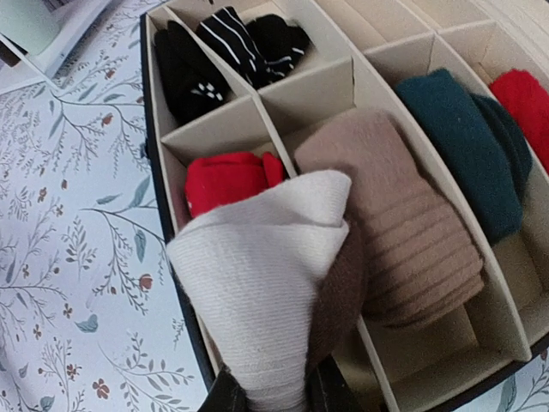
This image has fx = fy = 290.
Query: Judge whether the spot at pixel (377, 268) lies more than 20 centimeters away from the camera.
a) No
b) Yes
Result: a
Query: Check whether the distance from the camera to the spot at pixel (305, 115) is below 25 centimeters.
a) No
b) Yes
Result: b
Query: What's the as-the-crow-flies distance from the spot at pixel (383, 285) to the spot at pixel (305, 115)?
a) 5.5 centimeters
b) 11.3 centimeters
Result: b
Query: The spot at pixel (191, 215) vs the spot at pixel (233, 267), which is nearer the lens?
a) the spot at pixel (233, 267)
b) the spot at pixel (191, 215)
Result: a
